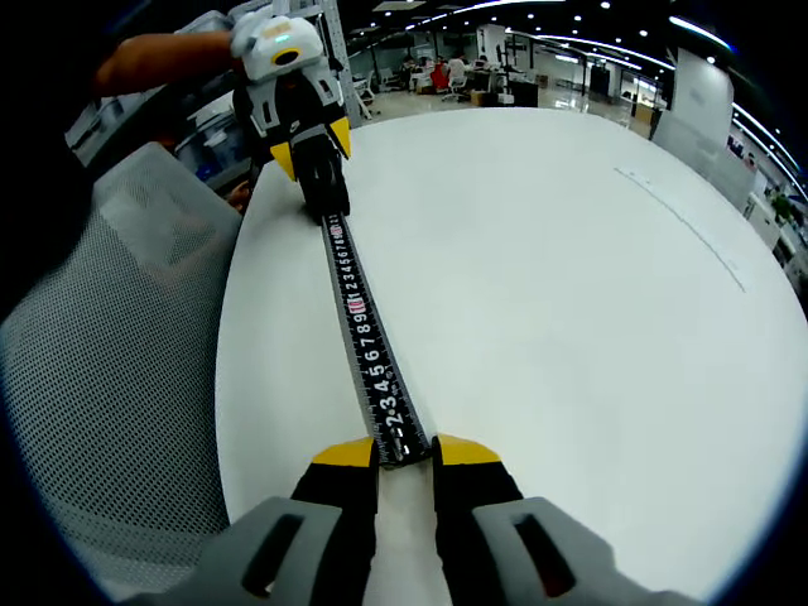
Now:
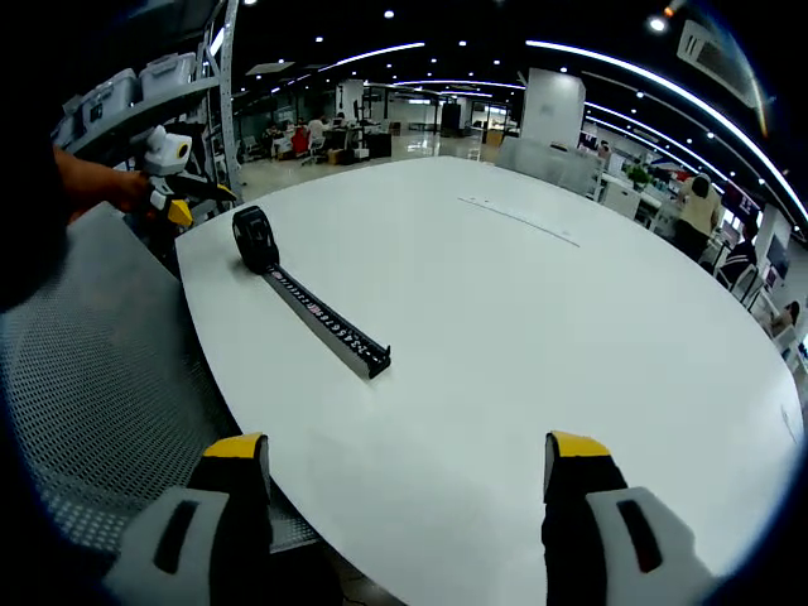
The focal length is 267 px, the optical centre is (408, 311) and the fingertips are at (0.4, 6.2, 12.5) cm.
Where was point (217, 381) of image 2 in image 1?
[216, 368]
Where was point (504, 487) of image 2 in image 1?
out of view
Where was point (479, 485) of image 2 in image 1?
out of view
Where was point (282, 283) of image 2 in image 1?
[334, 245]
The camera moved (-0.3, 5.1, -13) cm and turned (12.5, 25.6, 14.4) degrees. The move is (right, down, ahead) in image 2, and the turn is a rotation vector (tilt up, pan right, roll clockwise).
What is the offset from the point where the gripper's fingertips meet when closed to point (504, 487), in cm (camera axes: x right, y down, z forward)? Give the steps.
Match in image 1: out of view, so can't triangulate
Estimated depth ≈ 15.0 cm
Right of the camera ≈ 6.8 cm
Down from the camera ≈ 12.5 cm
Offset = (right, down, depth) - fingertips = (6.8, 12.5, 15.0) - (0.4, 6.2, 12.5) = (6.4, 6.3, 2.5) cm
Between the fingers? no
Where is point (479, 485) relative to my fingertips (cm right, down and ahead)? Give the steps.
Match in image 1: out of view, so can't triangulate
Estimated depth ≈ 15.3 cm
Right of the camera ≈ 4.9 cm
Down from the camera ≈ 12.1 cm
Offset = (right, down, depth) - fingertips = (4.9, 12.1, 15.3) - (0.4, 6.2, 12.5) = (4.5, 5.9, 2.8) cm
Between the fingers? no
